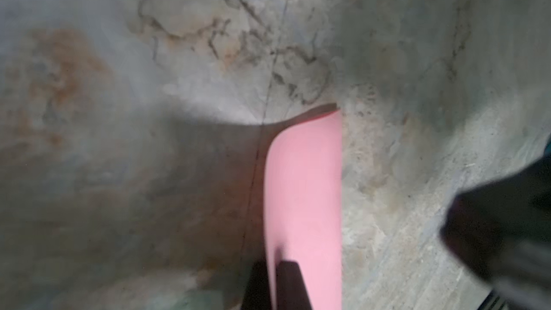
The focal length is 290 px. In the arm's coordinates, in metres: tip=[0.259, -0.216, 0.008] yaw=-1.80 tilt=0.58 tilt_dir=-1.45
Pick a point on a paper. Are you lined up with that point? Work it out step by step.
Paper: at (307, 189)
Going straight down, the gripper lands at: (267, 266)
Offset right in the picture ~ 0.014 m
Offset up in the picture ~ 0.024 m
Picture right, in the arm's axes = (cos(yaw), sin(yaw)) = (cos(-1.80), sin(-1.80)) = (-0.227, -0.974)
Picture up, in the arm's axes = (-sin(yaw), cos(yaw)) = (0.974, -0.227)
Move = offset right * picture right + offset up * picture up = 0.014 * (-0.227, -0.974) + 0.024 * (0.974, -0.227) = (0.020, -0.019) m
Goal = tip + move = (0.259, -0.216) + (0.020, -0.019) = (0.279, -0.235) m
Distance to move = sqrt(0.020**2 + (-0.019)**2) = 0.028 m
Lined up (within 0.02 m)? 0.028 >= 0.02, so no
